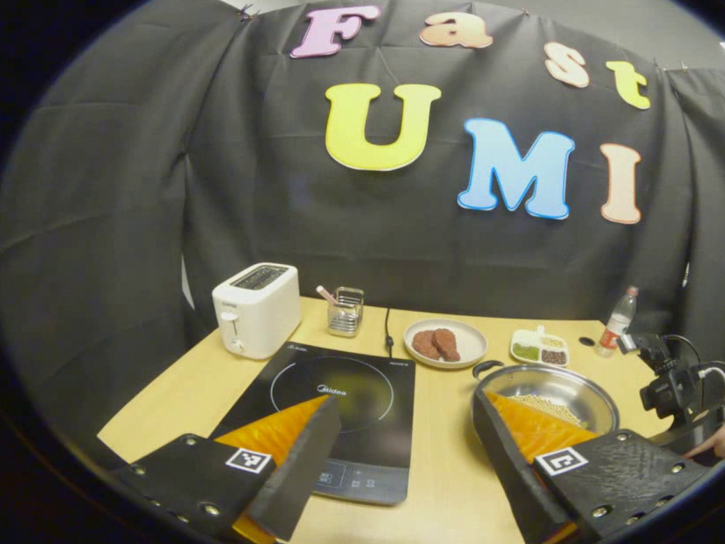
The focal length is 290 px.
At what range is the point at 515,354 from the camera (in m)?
0.594

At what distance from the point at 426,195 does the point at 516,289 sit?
0.456 metres

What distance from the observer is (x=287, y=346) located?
1.915 ft

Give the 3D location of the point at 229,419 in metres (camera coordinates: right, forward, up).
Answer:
(-0.224, 0.354, -0.264)

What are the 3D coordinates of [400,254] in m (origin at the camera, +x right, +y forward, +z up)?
(0.118, 0.860, 0.060)

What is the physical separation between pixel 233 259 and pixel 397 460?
91.2 centimetres

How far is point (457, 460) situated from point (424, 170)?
80.8 centimetres

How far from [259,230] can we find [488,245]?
75.6cm

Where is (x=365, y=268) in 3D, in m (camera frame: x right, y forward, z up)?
(0.009, 0.896, 0.011)

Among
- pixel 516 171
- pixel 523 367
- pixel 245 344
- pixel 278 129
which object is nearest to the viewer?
pixel 523 367

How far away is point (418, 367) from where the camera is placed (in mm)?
597

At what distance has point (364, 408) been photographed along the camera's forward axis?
1.376 feet

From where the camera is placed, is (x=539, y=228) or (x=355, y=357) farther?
(x=539, y=228)

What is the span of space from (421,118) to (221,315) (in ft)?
2.593

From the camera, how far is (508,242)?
78.1 cm

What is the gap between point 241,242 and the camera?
94.5cm

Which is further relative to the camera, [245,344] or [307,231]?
[307,231]

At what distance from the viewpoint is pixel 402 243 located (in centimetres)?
84.7

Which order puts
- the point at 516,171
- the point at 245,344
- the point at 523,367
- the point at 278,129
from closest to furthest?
the point at 523,367, the point at 245,344, the point at 516,171, the point at 278,129

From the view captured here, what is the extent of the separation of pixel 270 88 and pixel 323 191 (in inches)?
19.38

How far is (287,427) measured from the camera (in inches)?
4.66

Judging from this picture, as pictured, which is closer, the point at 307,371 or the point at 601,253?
the point at 307,371

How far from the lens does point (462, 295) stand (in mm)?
865
